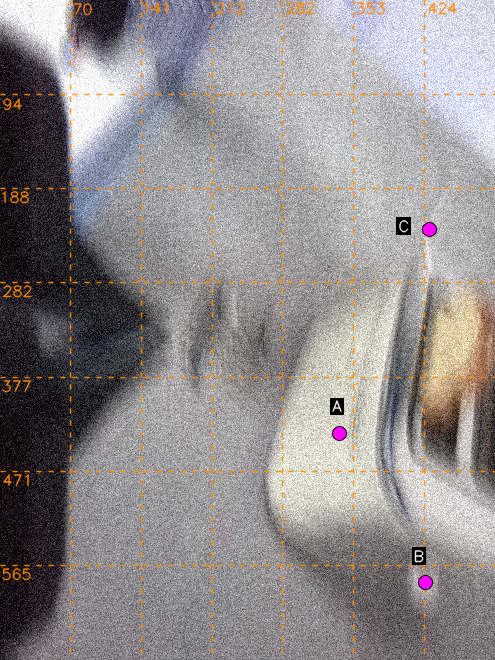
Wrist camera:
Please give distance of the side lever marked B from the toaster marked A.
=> The distance is about 12.7cm.
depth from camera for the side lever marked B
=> 35.6cm.
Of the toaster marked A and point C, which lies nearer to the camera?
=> The toaster marked A, by the look of it.
